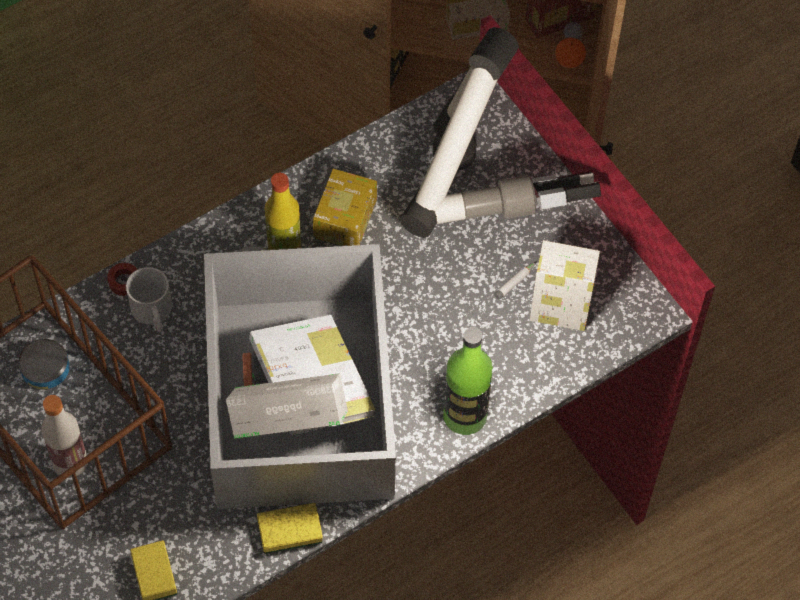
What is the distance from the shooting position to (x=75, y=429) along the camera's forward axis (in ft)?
11.27

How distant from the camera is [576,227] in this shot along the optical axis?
3798 mm

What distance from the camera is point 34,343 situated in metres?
3.63

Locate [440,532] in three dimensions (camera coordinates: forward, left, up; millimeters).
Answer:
(4512, -87, -502)

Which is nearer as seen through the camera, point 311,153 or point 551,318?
point 551,318

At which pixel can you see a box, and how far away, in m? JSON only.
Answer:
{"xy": [287, 405], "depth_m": 3.418}

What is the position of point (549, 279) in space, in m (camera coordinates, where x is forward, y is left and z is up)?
(3.562, -0.255, 0.035)

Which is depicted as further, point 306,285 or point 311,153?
point 311,153

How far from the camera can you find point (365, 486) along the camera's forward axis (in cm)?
348.6

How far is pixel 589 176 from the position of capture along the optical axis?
3.72 meters

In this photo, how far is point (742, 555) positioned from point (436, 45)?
52.11 inches

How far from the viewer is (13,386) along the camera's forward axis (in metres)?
3.63

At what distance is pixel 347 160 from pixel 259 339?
1.530 ft

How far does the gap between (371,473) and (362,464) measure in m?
0.04

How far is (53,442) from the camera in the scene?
3428mm

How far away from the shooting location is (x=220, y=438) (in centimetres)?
350.6

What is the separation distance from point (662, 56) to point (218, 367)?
6.356ft

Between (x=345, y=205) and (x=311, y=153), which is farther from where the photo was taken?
(x=311, y=153)

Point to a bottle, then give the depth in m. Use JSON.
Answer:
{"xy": [468, 385], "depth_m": 3.432}
